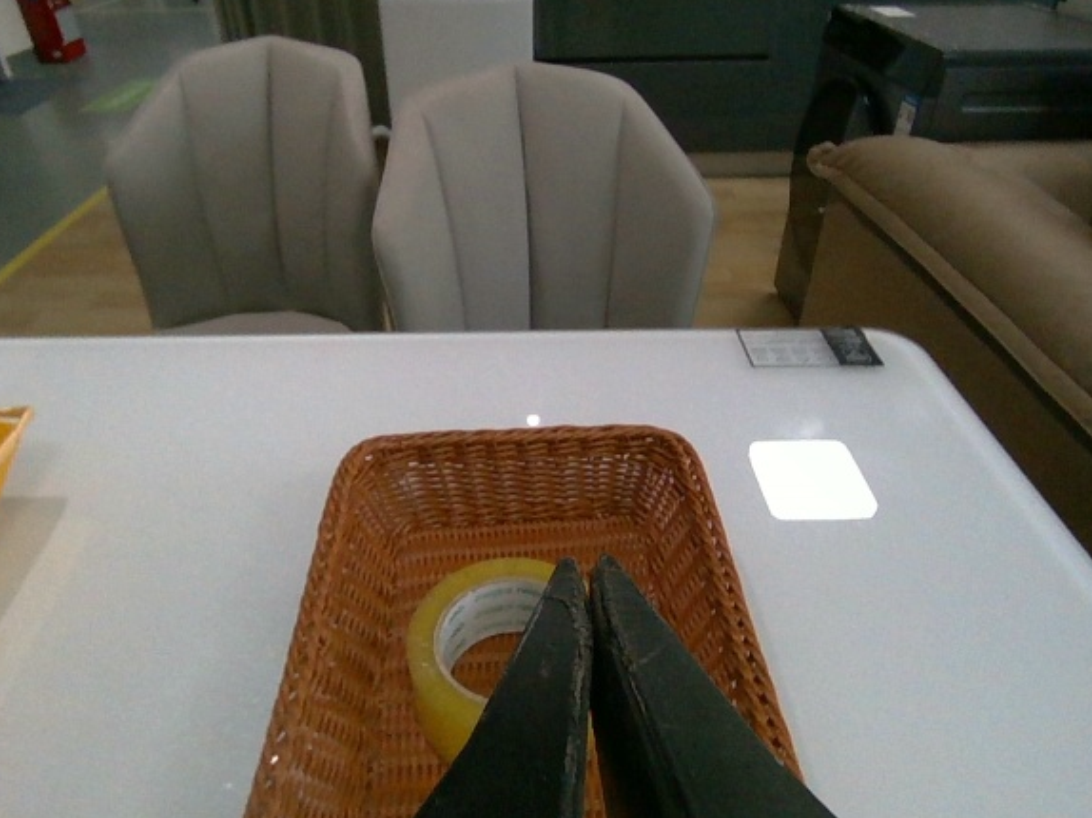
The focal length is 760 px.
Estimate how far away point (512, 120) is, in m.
1.001
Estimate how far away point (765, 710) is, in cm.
36.3
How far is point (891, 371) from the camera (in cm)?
74.2
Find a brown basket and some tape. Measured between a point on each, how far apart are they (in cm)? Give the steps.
Brown basket: at (421, 505), depth ≈ 53.8 cm
Tape: at (484, 600), depth ≈ 43.3 cm
Gap across the image ≈ 6.5 cm
Depth gap = 53.8 − 43.3 = 10.5 cm
Distance = √(gap across the image² + depth gap²) = √(6.5² + 10.5²) = 12.3 cm
